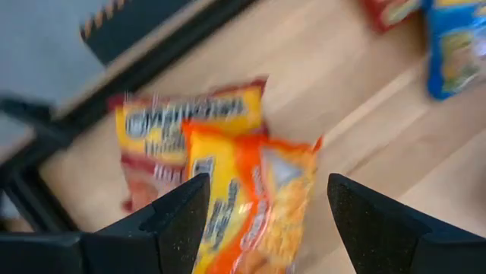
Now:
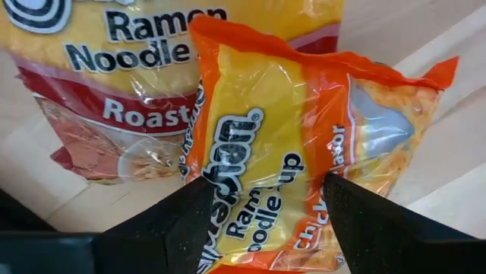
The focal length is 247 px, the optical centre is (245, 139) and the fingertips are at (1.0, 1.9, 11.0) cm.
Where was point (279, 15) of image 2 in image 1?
[232, 123]
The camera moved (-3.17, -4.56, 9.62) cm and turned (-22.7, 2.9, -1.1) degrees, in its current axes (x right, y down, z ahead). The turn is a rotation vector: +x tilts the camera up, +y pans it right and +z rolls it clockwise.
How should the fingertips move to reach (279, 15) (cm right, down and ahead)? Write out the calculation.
In image 1: (232, 123)
Lens distortion: small
With the camera's turn undone = (232, 123) rotated by (22.7, -2.9, 1.1) degrees = (218, 16)
Disparity in x = 218 - 279 = -61 px
Pixels from centre = 218 - 245 = -27 px
Depth = (focal length * move right - pixels from centre * move ahead) / disparity = (247 * (-3.17) - (-27) * 9.62) / (-61) = (-782.99 - (-259.74)) / (-61) = -523.25 / (-61) = 8.6 cm
Right of the camera = (x - centre x) * depth / focal length = (279 - 245) * 8.6 / 247 = 1.2 cm
Down from the camera = (y - centre y) * depth / focal length = (15 - 139) * 8.6 / 247 = -4.3 cm
From the fingertips = (right, down, depth) - fingertips = (1.2, -4.3, 8.6) - (1.0, 1.9, 11.0) = (0.2, -6.2, -2.4) cm
Is that point where the fingertips would close? no
